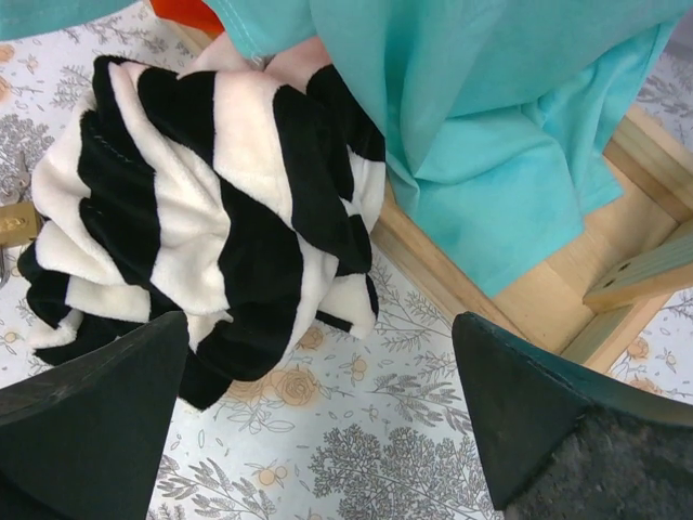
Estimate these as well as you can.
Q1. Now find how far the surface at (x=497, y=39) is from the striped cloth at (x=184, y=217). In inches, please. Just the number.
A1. 8.9

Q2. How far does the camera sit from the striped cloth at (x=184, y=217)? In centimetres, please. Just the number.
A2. 30.5

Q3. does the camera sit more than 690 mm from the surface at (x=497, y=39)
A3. no

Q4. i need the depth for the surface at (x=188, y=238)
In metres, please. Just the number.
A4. 0.308

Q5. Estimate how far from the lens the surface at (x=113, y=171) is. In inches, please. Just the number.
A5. 11.6

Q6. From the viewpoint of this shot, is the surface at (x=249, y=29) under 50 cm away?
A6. yes

